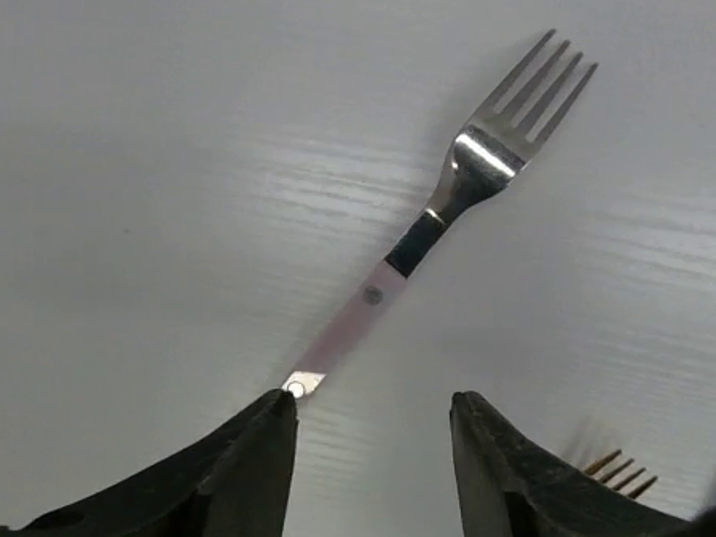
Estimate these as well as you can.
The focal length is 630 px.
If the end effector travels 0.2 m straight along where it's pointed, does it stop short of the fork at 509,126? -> No.
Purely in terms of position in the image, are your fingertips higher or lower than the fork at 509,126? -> Lower.
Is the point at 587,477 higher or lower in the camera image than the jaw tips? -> Lower.
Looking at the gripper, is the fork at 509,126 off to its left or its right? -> Right.
